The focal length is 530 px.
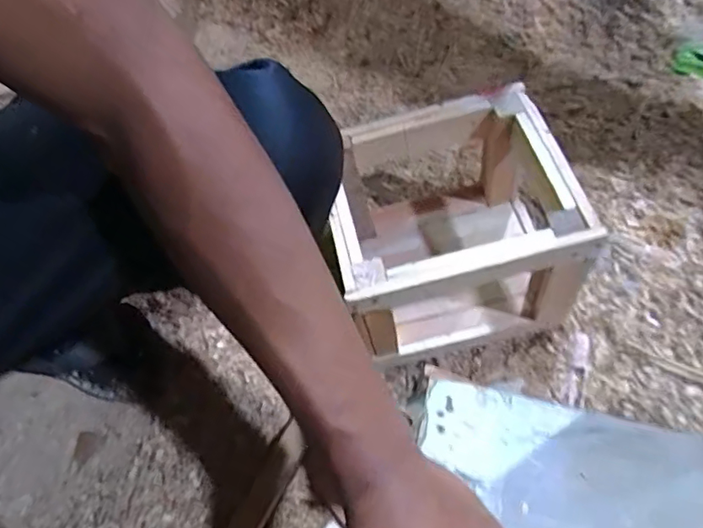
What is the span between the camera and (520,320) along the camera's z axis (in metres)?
0.515

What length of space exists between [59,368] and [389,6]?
0.630 meters

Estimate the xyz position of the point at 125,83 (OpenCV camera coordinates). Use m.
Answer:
(-0.094, -0.075, 0.222)

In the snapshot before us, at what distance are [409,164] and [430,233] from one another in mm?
137

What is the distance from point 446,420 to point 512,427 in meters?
0.043

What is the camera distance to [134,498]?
0.518m

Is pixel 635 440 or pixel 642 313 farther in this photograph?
pixel 642 313

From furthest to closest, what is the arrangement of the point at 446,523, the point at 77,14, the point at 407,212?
the point at 407,212 > the point at 446,523 > the point at 77,14

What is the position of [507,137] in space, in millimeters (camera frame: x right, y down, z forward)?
(141, -114, 483)

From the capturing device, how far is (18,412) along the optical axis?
0.579 m

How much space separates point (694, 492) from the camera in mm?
320

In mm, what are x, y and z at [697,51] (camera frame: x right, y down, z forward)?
(446, -273, 689)

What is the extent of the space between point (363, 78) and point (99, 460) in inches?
22.19

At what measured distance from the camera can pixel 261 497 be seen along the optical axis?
0.491m

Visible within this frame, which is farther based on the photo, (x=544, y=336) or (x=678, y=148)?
(x=678, y=148)

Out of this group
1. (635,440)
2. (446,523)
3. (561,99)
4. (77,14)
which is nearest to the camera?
(77,14)

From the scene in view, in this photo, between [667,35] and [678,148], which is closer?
[678,148]

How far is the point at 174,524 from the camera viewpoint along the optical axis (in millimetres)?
498

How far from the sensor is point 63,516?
518 mm

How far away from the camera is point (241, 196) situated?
0.254 meters

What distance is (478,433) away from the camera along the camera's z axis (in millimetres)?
350

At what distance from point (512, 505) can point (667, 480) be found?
0.094 metres

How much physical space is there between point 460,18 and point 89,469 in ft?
2.346
